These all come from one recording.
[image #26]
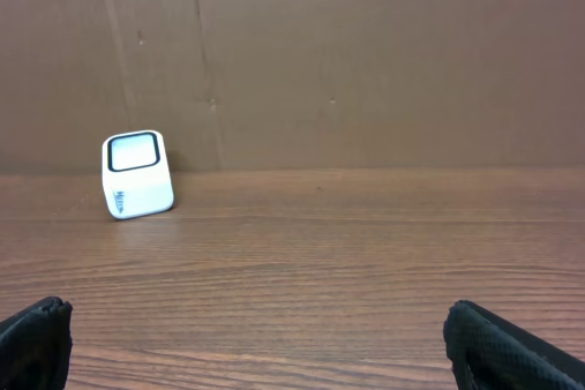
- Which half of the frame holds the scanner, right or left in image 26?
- Left.
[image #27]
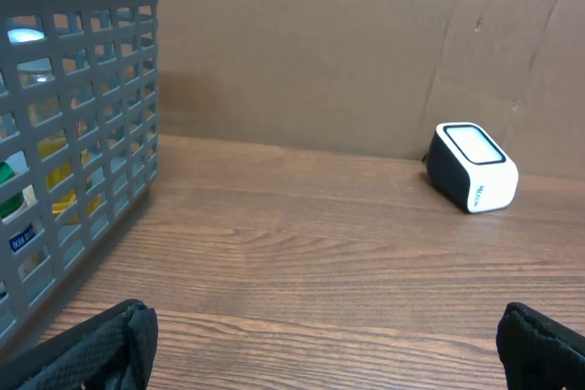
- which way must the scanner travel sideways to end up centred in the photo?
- Left.
